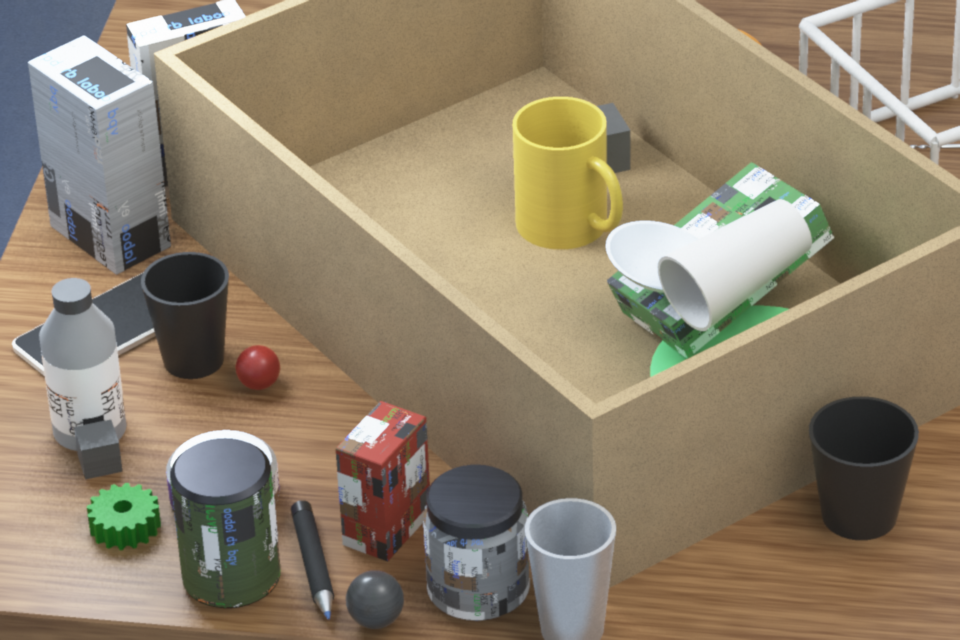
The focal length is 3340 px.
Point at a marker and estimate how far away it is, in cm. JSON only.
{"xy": [313, 556], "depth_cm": 249.3}
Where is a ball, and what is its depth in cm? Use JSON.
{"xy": [374, 599], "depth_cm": 242.5}
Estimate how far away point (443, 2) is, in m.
2.912
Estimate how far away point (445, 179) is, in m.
2.893
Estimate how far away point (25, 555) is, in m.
2.529
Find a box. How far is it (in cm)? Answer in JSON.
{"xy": [383, 480], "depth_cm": 246.1}
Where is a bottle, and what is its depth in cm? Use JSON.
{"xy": [80, 363], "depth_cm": 256.9}
